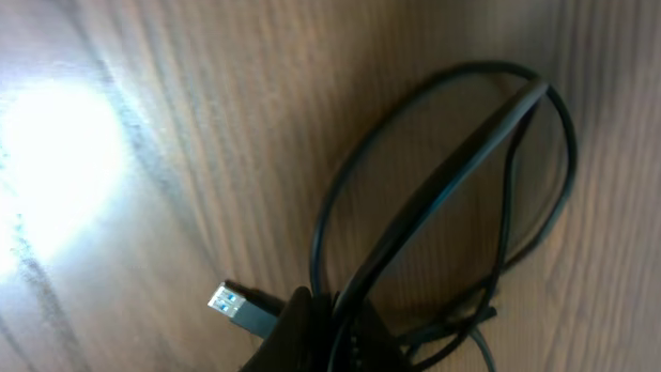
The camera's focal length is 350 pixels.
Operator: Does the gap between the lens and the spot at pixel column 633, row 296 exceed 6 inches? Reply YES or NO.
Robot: YES
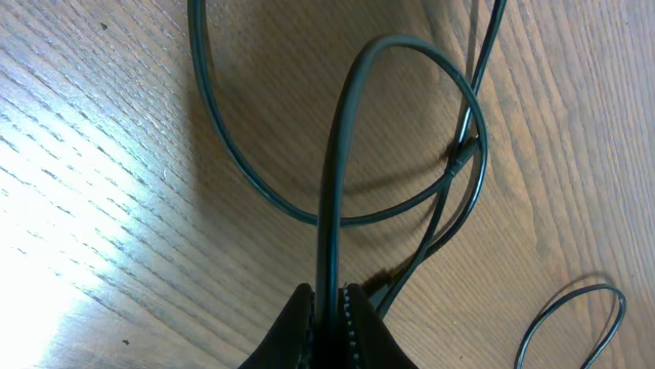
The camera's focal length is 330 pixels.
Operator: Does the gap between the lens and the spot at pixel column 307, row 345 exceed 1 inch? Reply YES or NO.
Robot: YES
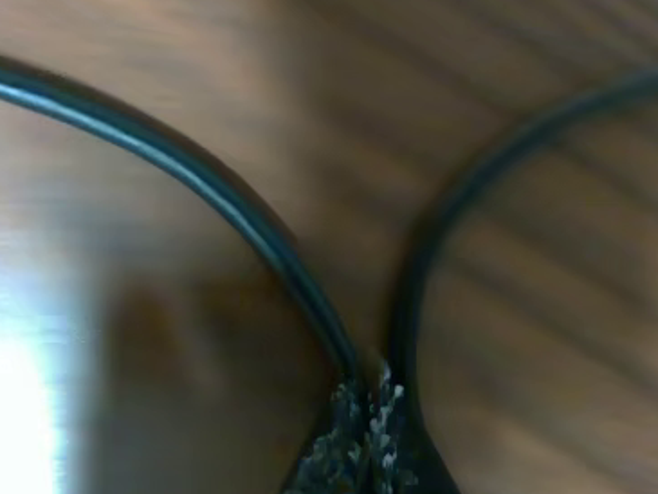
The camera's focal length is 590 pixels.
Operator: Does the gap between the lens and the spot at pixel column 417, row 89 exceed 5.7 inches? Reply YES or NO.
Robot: NO
